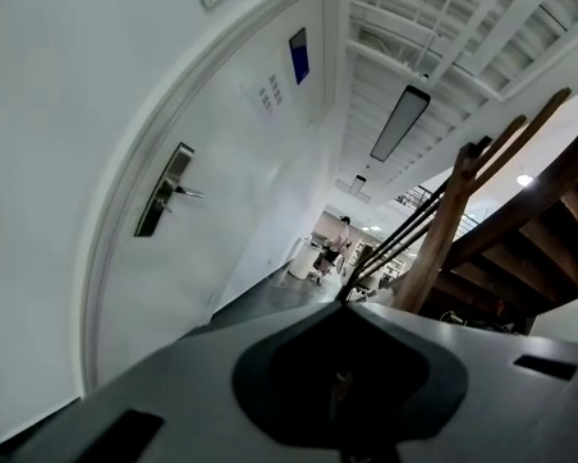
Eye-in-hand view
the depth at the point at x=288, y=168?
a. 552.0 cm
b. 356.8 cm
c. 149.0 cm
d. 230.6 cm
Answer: c
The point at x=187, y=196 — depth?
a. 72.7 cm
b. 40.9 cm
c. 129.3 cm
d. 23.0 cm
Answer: a
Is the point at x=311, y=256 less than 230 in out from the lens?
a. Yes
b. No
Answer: a
